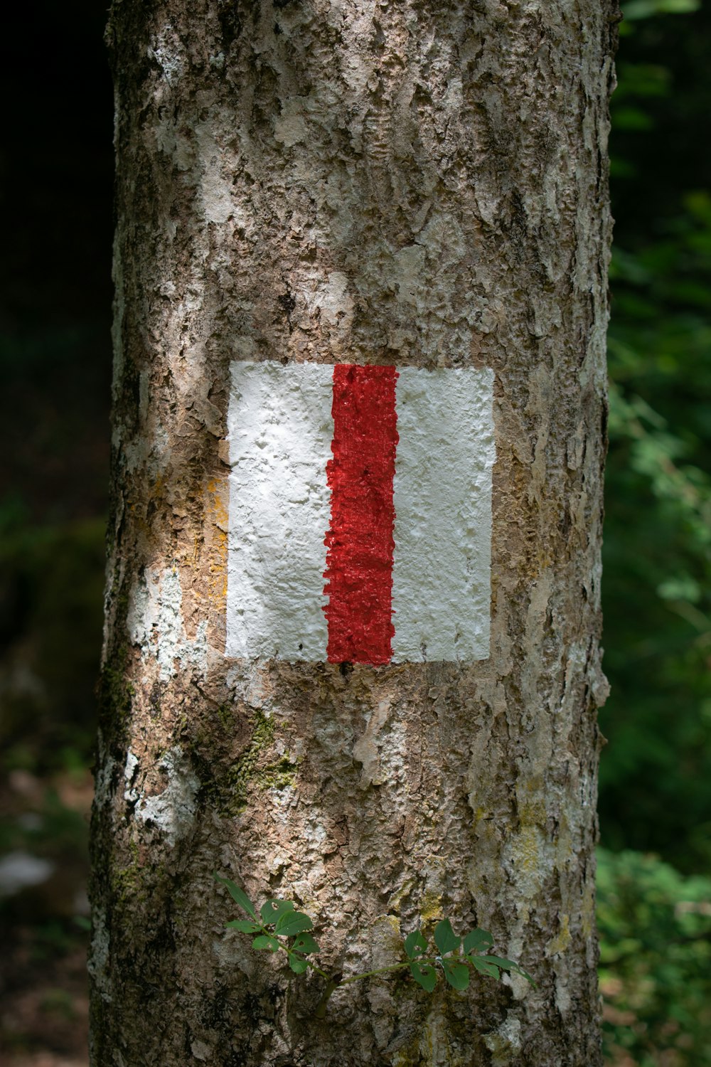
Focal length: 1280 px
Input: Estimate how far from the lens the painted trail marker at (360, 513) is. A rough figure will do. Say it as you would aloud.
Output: sixty-two centimetres
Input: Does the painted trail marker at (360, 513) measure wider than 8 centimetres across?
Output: yes
